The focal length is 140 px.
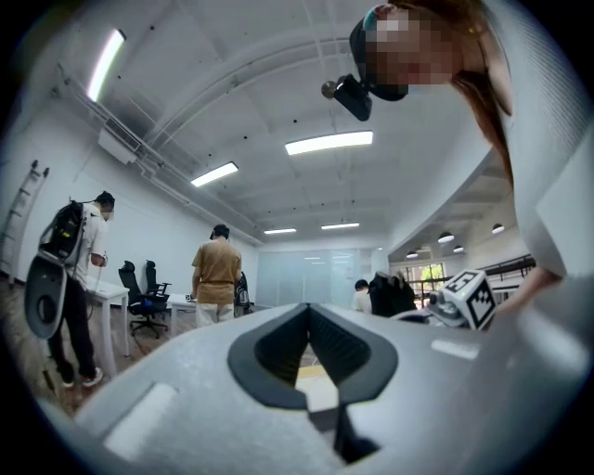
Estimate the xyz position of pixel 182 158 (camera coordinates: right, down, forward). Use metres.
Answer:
(-2.689, -1.724, 2.310)

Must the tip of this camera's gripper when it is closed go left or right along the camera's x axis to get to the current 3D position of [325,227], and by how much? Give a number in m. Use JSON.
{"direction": "right", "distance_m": 0.670}

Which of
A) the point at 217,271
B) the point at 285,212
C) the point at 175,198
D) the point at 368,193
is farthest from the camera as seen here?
the point at 285,212

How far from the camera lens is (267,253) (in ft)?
17.016

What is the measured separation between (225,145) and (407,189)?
162.60 inches

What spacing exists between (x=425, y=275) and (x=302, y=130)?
7.645 meters

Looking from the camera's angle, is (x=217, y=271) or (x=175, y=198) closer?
(x=217, y=271)

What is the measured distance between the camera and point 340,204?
172.97 inches

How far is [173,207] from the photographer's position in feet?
8.509

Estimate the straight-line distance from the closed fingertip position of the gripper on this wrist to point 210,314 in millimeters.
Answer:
1370

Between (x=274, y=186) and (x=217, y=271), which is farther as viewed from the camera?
(x=274, y=186)

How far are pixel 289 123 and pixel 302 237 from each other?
3777 millimetres

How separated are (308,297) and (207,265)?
150.78 inches

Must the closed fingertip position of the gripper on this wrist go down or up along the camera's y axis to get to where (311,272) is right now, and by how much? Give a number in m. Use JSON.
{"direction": "down", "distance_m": 1.208}

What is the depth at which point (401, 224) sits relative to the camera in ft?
11.397

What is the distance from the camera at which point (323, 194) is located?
3.937m

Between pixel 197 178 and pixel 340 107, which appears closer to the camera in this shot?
pixel 340 107

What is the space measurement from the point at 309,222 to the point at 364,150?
129.10 inches

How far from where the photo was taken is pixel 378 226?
483.3 cm

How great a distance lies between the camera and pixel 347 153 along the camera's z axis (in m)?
2.518

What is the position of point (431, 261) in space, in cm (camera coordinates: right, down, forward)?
(596.6, 121.7, 509.1)

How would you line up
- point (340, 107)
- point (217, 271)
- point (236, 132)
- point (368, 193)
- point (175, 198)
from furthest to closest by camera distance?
point (368, 193) > point (175, 198) > point (236, 132) > point (340, 107) > point (217, 271)

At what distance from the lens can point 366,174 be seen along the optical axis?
3.079 meters

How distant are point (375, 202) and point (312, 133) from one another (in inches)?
118.50

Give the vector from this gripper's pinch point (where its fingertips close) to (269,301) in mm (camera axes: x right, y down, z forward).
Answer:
(-1148, 2224, 4368)

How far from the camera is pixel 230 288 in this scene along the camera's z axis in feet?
3.766

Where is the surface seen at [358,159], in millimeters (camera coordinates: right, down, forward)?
(1198, -1634, 2665)
